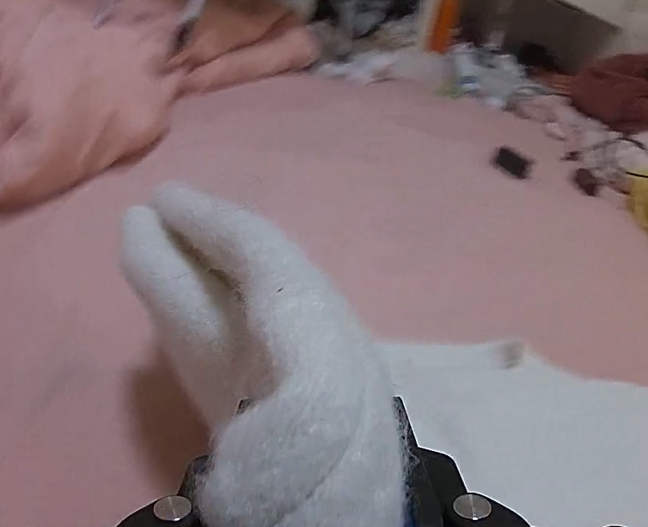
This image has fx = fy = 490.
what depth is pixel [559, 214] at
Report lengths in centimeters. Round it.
71 cm from the camera.
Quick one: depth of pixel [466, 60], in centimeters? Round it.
Close to 137 cm.
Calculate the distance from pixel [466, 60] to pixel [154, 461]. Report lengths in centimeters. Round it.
approx 144 cm
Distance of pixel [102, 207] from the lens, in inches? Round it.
It's 18 in away.
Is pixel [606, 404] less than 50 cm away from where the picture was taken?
Yes.
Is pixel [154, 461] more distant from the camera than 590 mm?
No.
